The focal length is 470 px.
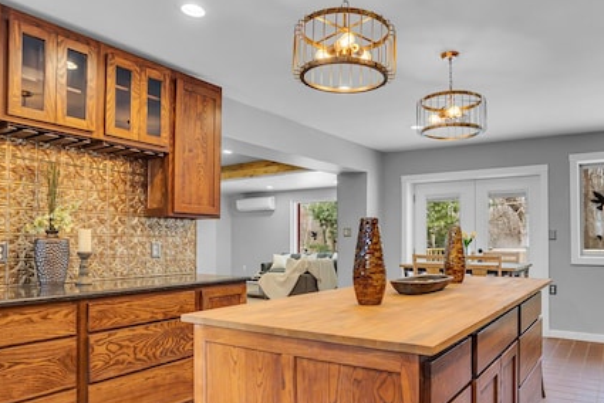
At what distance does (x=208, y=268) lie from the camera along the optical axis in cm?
1098

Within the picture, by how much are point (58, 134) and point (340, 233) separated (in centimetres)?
389

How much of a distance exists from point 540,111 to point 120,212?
3.71m

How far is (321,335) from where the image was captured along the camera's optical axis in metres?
1.36

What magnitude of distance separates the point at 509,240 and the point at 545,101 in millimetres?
2150

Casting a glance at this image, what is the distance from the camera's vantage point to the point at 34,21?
9.05 feet

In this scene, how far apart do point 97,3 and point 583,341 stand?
5365 millimetres

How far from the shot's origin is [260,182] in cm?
959

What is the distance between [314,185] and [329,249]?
59.5 inches

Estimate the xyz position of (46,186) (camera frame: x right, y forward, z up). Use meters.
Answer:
(-1.54, 3.06, 0.08)

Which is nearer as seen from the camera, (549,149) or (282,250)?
(549,149)

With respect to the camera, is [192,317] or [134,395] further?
[134,395]

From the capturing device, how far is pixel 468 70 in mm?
3318

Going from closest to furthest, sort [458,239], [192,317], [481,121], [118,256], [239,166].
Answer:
[192,317] < [458,239] < [118,256] < [481,121] < [239,166]

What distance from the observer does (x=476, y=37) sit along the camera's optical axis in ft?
9.19

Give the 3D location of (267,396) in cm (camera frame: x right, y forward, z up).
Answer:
(-11, 151, -64)

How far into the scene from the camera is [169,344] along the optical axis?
2.91m

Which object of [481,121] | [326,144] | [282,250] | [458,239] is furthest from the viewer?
[282,250]

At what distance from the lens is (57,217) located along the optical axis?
295cm

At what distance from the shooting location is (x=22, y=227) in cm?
292

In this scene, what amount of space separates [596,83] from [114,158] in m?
3.61

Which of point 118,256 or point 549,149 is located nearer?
point 118,256

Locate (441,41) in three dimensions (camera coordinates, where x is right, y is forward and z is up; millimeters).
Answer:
(857, 2874, 971)
